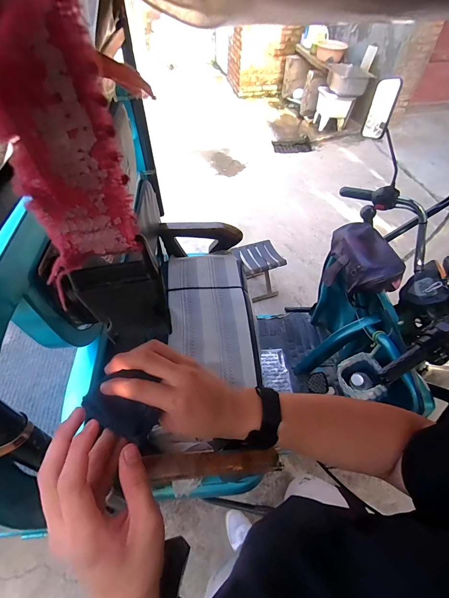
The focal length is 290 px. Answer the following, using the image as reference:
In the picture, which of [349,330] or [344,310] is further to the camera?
[344,310]

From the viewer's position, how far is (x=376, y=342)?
33.60 inches

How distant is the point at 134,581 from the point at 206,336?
28.53 inches

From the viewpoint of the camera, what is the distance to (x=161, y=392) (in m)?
0.28

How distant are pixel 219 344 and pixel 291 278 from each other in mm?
1290

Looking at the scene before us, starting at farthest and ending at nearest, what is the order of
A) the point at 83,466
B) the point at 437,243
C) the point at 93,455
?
the point at 437,243 > the point at 93,455 > the point at 83,466

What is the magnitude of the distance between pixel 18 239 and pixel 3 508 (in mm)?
249

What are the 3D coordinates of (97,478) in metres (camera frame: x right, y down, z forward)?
(-0.112, 0.158, 0.253)

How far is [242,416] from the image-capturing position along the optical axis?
32.3 centimetres

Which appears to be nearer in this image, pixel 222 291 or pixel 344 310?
pixel 222 291

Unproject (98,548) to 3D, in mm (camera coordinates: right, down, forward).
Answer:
(-87, 172, 199)

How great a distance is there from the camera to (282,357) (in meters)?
1.30

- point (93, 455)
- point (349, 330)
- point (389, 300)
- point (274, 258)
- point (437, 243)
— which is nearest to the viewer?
point (93, 455)

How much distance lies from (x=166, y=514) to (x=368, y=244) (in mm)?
1331

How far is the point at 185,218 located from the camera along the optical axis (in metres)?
2.44

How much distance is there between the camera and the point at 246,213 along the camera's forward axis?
2.29 meters

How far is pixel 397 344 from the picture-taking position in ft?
2.64

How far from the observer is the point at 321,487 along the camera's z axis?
0.66m

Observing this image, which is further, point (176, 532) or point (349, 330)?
point (176, 532)

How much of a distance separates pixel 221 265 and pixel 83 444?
92.9 centimetres

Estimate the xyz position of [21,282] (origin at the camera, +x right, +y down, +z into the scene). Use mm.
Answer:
(-213, -18, 303)

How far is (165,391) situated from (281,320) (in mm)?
1202

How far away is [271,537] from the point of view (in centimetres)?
41.2
